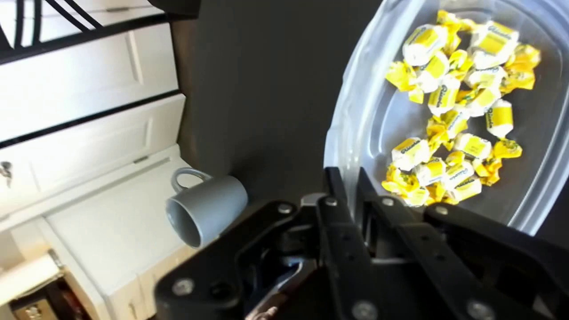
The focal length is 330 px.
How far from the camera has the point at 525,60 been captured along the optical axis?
193 mm

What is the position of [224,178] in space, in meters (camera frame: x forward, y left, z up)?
(0.532, 0.101, -0.029)

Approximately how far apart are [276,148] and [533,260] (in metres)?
0.37

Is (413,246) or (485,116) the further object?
(485,116)

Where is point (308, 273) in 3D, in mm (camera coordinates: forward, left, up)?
(526, -36, -181)

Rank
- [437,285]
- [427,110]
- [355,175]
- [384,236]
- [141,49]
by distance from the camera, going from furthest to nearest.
[141,49] > [427,110] > [355,175] > [384,236] > [437,285]

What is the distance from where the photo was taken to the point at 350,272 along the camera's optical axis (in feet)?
0.27

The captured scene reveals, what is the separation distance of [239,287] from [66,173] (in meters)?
1.91

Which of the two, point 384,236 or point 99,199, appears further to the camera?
point 99,199

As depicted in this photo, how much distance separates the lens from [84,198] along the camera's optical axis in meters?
1.84

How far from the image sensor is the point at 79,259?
164.4cm

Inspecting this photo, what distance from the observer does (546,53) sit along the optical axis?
0.19 m

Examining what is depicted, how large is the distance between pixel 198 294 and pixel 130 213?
199.2 cm

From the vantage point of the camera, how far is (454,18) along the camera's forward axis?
0.19 meters

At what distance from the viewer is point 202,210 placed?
0.47 metres

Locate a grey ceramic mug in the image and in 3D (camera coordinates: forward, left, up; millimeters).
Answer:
[213,206], at (488, 108, -68)

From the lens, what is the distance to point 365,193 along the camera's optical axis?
0.462 ft

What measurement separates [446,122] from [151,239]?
1.85 m
